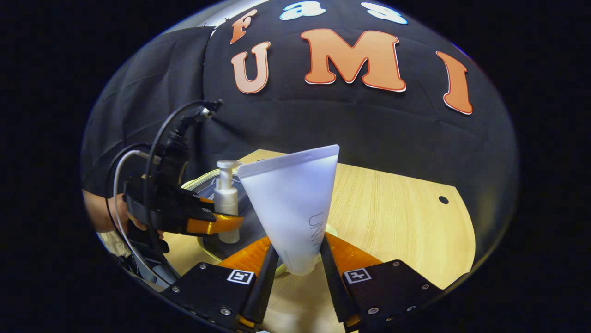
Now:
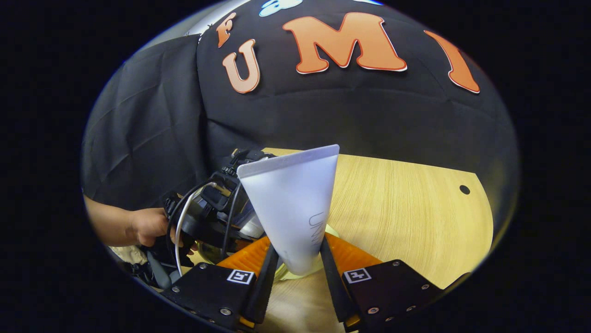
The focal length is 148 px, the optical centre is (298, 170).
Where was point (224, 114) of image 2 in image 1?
[222, 112]
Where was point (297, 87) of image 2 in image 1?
[301, 95]
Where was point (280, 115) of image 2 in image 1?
[279, 119]
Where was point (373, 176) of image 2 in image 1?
[361, 183]
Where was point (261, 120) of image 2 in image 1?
[260, 122]
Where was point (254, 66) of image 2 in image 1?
[263, 69]
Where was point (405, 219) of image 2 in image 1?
[390, 222]
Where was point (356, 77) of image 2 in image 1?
[358, 93]
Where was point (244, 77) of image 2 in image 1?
[251, 78]
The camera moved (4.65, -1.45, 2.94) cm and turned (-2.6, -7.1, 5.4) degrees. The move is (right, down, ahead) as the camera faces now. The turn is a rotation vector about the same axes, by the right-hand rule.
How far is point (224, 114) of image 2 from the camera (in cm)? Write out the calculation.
Same point in image 1: (222, 112)
Lens distortion: too large to triangulate
Depth by eye: about 74.9 cm
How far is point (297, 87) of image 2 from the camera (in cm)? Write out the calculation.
Same point in image 1: (301, 95)
Lens distortion: too large to triangulate
Depth by eye: about 46.4 cm
